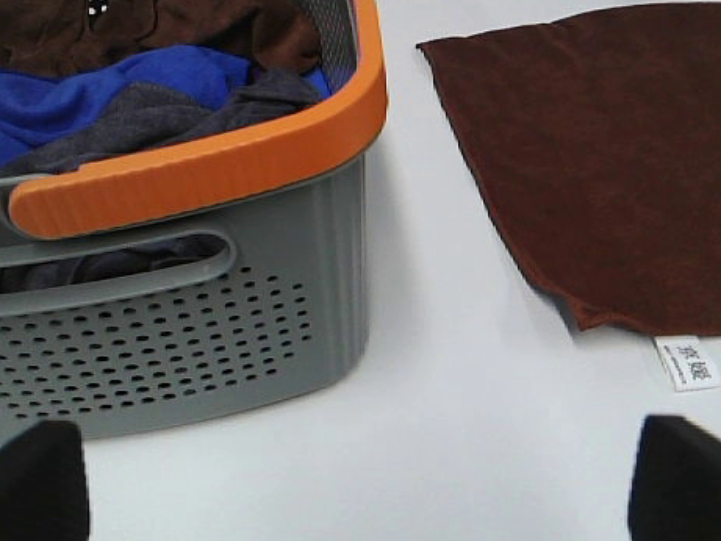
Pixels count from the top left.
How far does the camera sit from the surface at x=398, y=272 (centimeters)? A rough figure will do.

That's 48 centimeters.

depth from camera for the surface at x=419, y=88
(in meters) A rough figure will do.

About 0.60 meters.

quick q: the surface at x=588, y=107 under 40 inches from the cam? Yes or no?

Yes.

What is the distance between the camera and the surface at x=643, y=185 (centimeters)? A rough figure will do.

Estimated at 52 centimeters.

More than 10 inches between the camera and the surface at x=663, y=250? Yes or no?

Yes.

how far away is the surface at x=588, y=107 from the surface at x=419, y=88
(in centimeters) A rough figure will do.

Approximately 13 centimeters.

